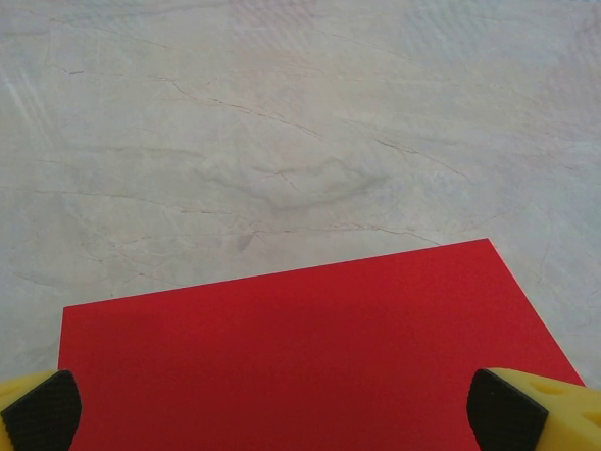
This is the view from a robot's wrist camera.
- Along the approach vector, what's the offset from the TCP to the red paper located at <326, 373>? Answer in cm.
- That'd be 4.3 cm.
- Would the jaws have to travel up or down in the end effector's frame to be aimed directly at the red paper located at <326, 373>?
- To aim directly at the red paper located at <326, 373>, the end effector must shift, in its own frame, down.
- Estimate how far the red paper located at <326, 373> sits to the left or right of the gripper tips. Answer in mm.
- 20 mm to the right to line up with the red paper located at <326, 373>.
